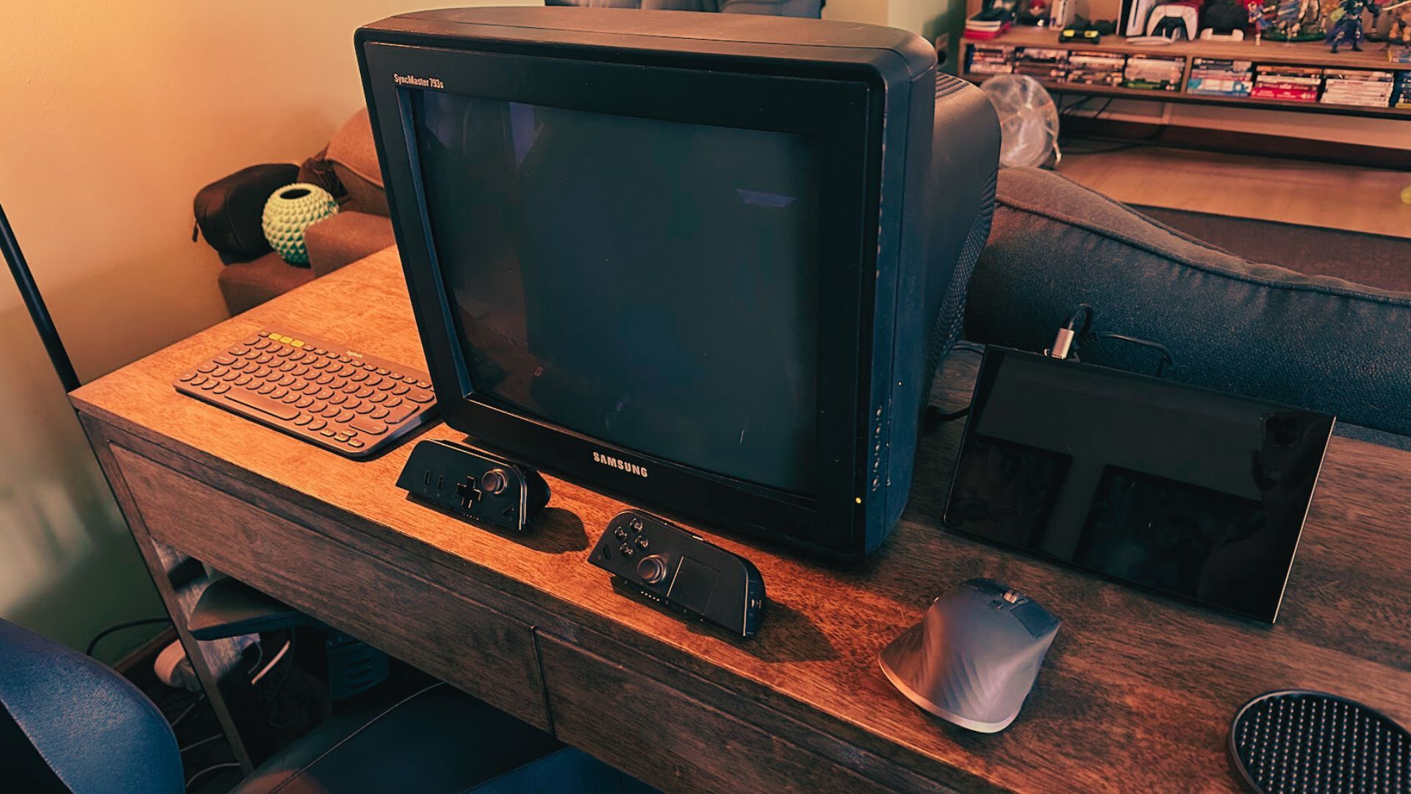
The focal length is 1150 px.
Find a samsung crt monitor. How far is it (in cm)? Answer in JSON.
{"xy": [683, 246], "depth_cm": 79.2}
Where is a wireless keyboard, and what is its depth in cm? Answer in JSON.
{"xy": [315, 392], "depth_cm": 107.6}
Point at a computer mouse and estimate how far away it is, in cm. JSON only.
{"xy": [972, 654], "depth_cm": 72.7}
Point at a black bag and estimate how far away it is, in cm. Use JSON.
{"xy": [240, 209], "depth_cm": 186.6}
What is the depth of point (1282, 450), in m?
0.78
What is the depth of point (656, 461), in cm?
89.3
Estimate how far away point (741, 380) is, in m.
0.82
